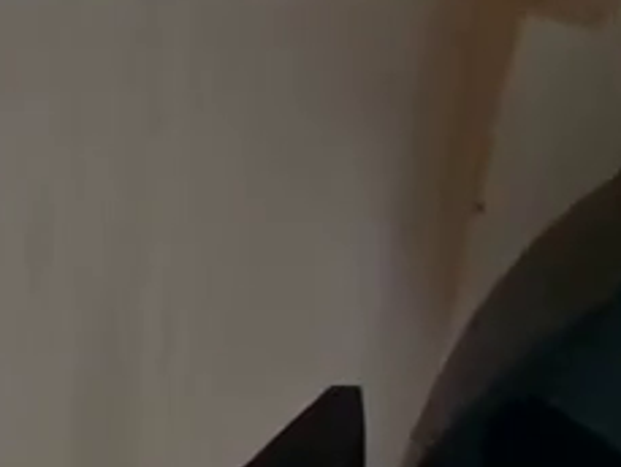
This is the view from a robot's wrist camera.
Input: Looking at this photo, what's the depth of the spot at pixel (215, 115)?
Output: It's about 16 cm away.
Input: Can you estimate how far the spot at pixel (557, 71) is from the spot at pixel (33, 286)?
Output: Looks like 11 cm.
Input: Depth estimate for the spot at pixel (164, 63), please.
Output: Roughly 16 cm.
Input: What is the distance between the camera and the spot at pixel (33, 286)?
Output: 18 cm or so.
